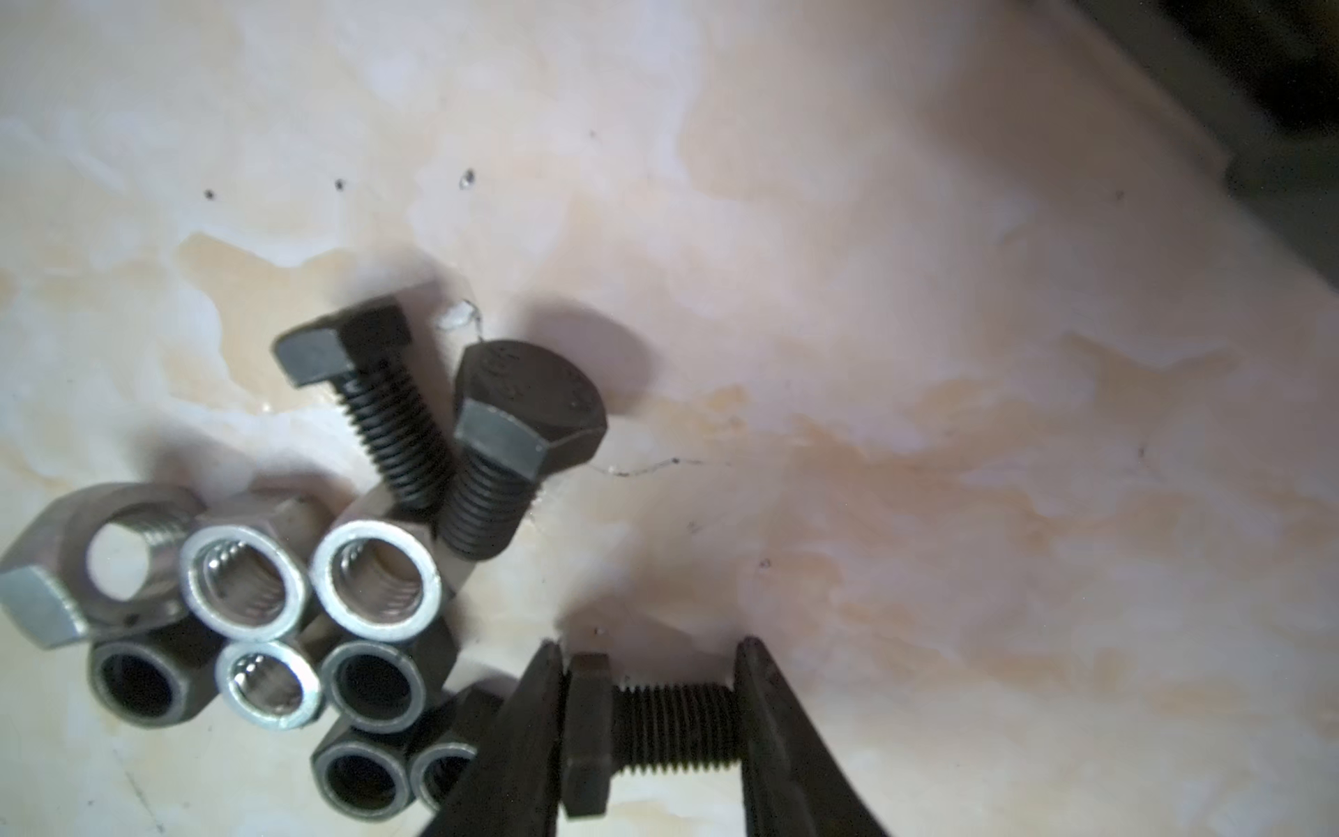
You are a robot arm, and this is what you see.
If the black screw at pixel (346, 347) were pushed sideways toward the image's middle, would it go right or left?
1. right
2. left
1.
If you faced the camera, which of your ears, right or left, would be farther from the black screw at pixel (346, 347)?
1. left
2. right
1.
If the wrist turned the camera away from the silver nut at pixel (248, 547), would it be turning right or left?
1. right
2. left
1.
